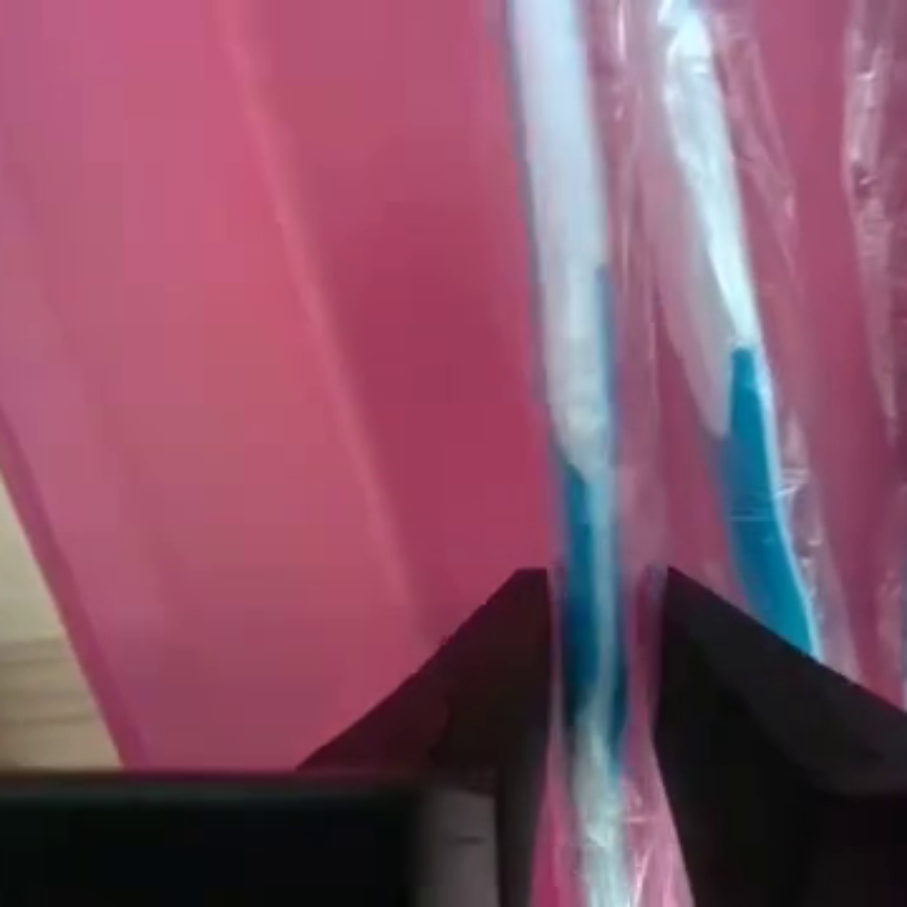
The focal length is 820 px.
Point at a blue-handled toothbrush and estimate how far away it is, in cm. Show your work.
Location: (714, 318)
Edge pixels: (675, 341), (759, 326)
Span in pixels = √((759 − 675)² + (341 − 326)²) = 85 px
Real span ≈ 1.2 cm
Depth = focal length × real span / span in pixels = 820 × 1.2 / 85 = 11.6 cm
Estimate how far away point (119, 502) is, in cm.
12.1
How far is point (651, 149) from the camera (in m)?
0.11
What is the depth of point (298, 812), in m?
0.03
